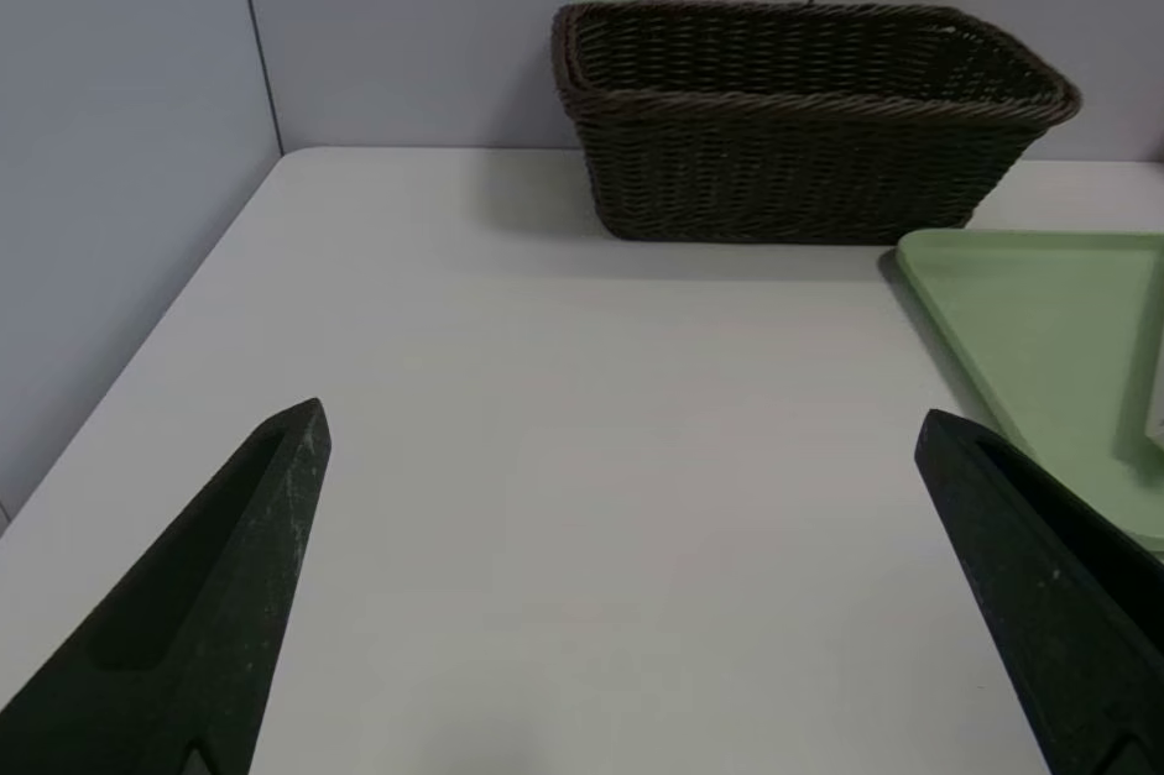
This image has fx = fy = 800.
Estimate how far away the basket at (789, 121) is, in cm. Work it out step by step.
Real size ≈ 26.0 cm
Edges: (571, 118), (1047, 129)
Size in the image = √((1047 - 571)² + (129 - 118)²) = 476 px
Depth = focal length · real size / size in the image = 800 · 26.0 / 476 = 43.7 cm
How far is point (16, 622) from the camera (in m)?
0.285
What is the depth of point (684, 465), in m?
0.350
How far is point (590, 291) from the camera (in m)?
0.464
